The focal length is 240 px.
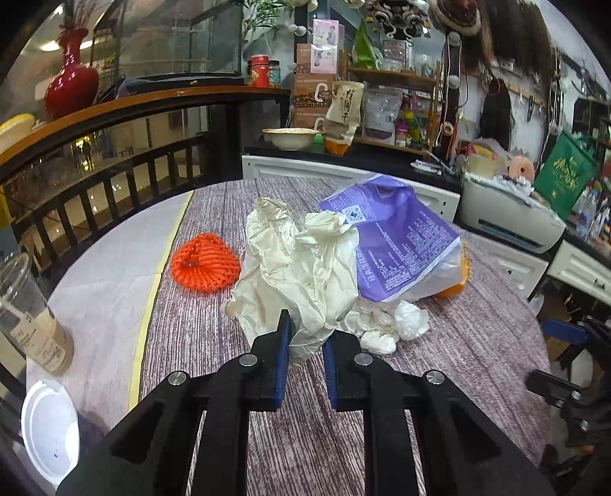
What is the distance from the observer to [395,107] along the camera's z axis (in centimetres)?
69.3

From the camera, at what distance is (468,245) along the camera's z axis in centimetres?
36.0

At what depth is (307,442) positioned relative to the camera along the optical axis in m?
0.132

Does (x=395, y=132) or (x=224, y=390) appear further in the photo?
(x=395, y=132)

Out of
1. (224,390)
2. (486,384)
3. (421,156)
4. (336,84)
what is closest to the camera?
(224,390)

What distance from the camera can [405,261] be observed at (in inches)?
7.41

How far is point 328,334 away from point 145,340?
0.679ft

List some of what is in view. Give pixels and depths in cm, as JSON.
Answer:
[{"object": "crumpled cream paper bag", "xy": [302, 263], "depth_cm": 10.7}]

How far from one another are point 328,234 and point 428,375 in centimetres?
7.8

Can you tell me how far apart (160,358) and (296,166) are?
0.718 meters

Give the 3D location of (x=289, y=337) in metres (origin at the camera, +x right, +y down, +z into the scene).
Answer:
(-0.007, 0.034, 0.095)

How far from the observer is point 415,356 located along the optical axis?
193mm

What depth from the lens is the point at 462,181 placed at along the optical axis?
0.579 metres

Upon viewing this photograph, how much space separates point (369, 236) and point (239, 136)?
132.3 centimetres

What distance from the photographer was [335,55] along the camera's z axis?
700 mm

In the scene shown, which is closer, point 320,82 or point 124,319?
point 124,319

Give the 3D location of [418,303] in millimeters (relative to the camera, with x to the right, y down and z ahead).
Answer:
(131, 55, 249)

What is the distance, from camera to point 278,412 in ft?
0.498
